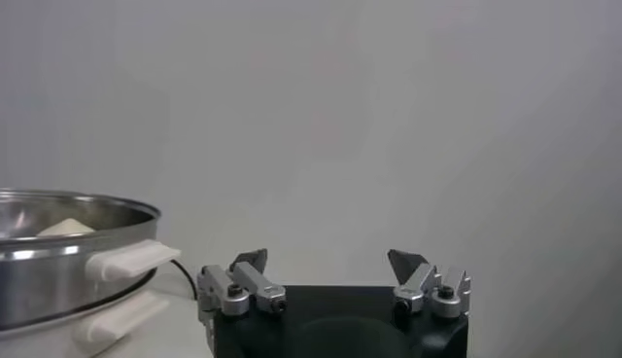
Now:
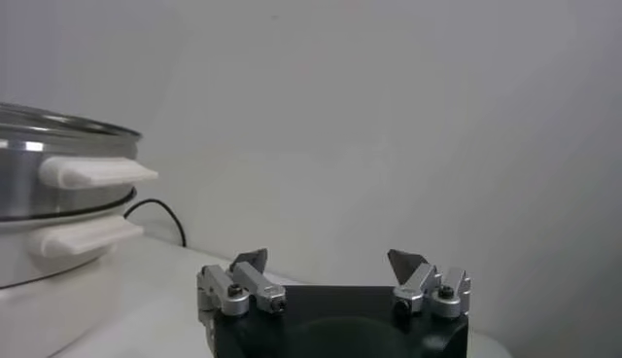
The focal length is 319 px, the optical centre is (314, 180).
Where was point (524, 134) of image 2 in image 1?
[500, 170]
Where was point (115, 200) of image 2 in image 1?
[142, 278]
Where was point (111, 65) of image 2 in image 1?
[116, 133]
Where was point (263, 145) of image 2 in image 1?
[265, 197]
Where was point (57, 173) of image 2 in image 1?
[101, 270]
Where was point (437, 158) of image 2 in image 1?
[426, 197]
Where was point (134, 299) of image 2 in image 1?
out of view
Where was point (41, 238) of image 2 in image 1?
[87, 328]
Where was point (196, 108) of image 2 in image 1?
[199, 167]
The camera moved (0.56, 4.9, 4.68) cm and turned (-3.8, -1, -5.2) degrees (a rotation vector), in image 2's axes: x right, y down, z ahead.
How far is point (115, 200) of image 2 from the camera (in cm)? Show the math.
Same point in image 1: (142, 278)
Lens distortion: small
Corrected for the turn = (142, 278) rotated by (3.8, 1, 5.2) degrees = (145, 239)
Shift in y = 239 - 200 = 39 px
Pixels from centre = 239 - 180 = 59 px
Depth = (focal length * move down - pixels from centre * move ahead) / shift = (319 * 4.9 - 59 * 4.68) / 39 = (1563.1 - 276.12) / 39 = 1286.98 / 39 = 33.0 cm
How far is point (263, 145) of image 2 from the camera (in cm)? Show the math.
Same point in image 1: (265, 197)
Lens distortion: small
Corrected for the turn = (265, 197) rotated by (3.8, 1, 5.2) degrees = (270, 172)
Shift in y = 172 - 145 = 27 px
Pixels from centre = 172 - 180 = -8 px
Depth = (focal length * move down - pixels from centre * move ahead) / shift = (319 * 4.9 - (-8) * 4.68) / 27 = (1563.1 - (-37.44)) / 27 = 1600.54 / 27 = 59.3 cm
